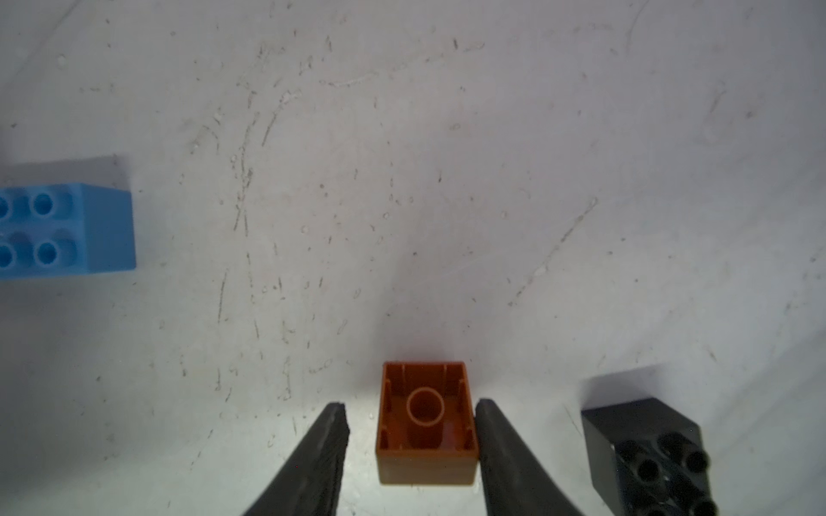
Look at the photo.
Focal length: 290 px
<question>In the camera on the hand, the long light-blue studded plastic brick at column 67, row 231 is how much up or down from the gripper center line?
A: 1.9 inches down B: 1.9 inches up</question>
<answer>B: 1.9 inches up</answer>
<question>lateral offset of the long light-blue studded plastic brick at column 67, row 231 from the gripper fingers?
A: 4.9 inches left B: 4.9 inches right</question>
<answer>A: 4.9 inches left</answer>
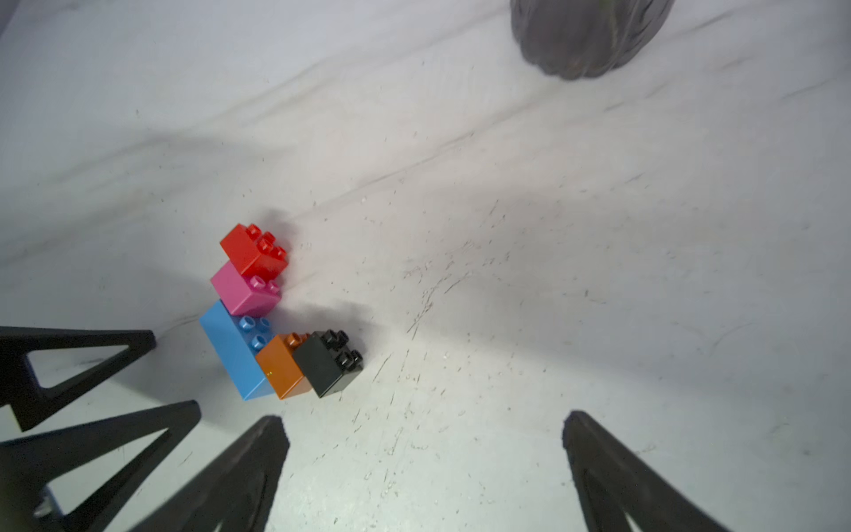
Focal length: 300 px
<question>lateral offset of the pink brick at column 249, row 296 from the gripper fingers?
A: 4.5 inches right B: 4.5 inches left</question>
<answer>B: 4.5 inches left</answer>
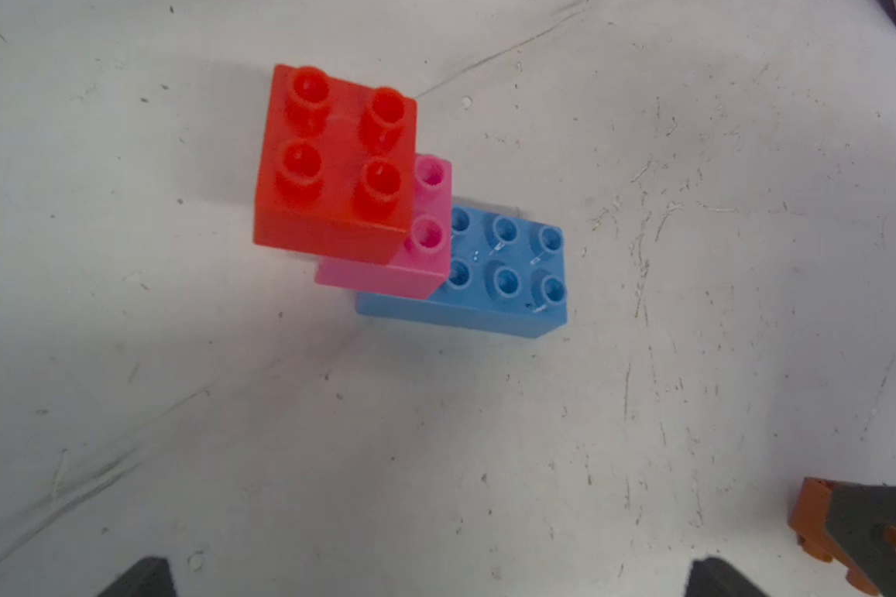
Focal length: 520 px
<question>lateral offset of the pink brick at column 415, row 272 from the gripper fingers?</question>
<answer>0.2 inches left</answer>
